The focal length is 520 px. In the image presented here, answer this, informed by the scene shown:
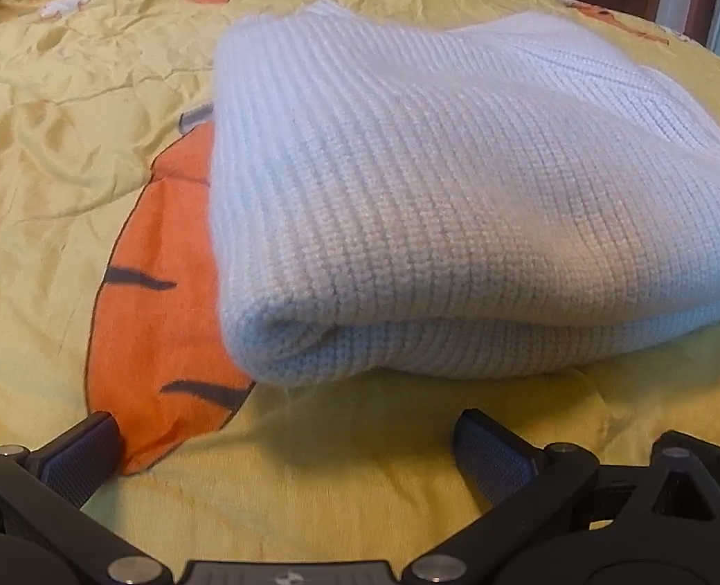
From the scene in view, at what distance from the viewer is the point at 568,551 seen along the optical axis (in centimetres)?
6.2

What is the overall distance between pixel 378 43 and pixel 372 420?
145 mm

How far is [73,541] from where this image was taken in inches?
2.36

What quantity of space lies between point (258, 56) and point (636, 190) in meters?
0.143

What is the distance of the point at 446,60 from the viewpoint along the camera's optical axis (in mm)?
197

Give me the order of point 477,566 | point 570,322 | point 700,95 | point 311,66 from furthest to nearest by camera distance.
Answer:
point 700,95 > point 311,66 > point 570,322 > point 477,566

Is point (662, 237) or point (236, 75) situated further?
point (236, 75)

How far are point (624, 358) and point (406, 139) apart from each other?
0.112 meters

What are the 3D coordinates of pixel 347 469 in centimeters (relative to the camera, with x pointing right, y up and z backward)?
(-0.3, -4.9, -13.7)

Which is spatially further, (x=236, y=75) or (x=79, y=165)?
(x=79, y=165)

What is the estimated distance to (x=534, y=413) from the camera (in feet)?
0.503

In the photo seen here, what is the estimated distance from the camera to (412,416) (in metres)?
0.150

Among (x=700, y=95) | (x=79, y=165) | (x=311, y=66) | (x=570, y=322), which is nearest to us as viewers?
(x=570, y=322)

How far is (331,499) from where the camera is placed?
0.130 metres

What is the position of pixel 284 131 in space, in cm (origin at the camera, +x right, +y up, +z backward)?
(-2.1, 4.6, -14.2)

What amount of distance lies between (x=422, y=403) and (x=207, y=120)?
0.186m

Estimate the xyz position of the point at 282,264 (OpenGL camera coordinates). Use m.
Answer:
(-0.017, 0.006, -0.116)

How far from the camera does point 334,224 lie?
12.0 centimetres

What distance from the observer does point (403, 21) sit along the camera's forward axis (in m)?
0.450

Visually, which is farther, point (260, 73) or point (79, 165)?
point (79, 165)

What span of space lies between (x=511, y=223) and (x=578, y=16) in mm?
645

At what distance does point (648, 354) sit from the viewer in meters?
0.174

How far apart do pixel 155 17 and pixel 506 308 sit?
45.3 cm
